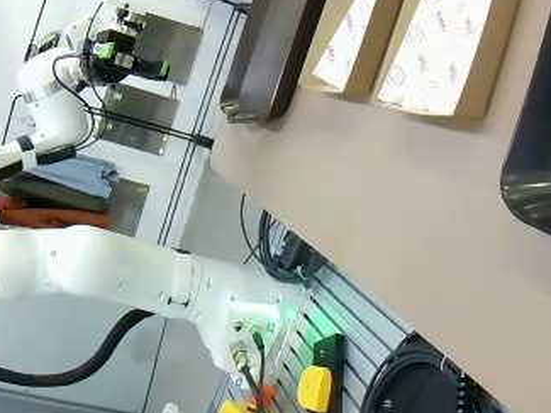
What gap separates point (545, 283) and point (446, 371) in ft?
0.879

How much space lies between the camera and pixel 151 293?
93.6 cm

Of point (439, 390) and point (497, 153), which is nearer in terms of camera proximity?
point (497, 153)

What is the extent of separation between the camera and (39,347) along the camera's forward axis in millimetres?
4297

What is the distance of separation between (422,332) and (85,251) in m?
0.585

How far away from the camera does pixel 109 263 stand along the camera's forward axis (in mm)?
891

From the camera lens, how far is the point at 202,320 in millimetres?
972

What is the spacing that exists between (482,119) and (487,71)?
3.7 centimetres

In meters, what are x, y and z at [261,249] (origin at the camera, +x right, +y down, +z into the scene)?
(-0.023, 0.074, 1.061)

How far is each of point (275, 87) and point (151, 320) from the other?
3.854 meters

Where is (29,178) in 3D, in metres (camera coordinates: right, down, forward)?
(-1.703, -0.228, 4.059)

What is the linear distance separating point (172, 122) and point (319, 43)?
381.2 cm

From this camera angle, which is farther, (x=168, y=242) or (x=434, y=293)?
(x=168, y=242)

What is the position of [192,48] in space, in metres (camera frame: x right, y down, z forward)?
(-0.590, -1.170, 4.386)

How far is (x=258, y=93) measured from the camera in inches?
37.87

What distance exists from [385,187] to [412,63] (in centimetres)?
11.4

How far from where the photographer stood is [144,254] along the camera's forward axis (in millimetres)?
936

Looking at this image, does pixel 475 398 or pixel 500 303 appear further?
pixel 475 398

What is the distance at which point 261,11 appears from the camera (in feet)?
3.439

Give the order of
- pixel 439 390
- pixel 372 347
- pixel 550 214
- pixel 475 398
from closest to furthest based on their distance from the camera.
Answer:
1. pixel 550 214
2. pixel 475 398
3. pixel 439 390
4. pixel 372 347

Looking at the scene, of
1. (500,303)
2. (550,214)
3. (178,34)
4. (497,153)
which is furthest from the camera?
(178,34)

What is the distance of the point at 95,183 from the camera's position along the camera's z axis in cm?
416.9

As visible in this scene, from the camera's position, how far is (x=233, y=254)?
355.1 cm
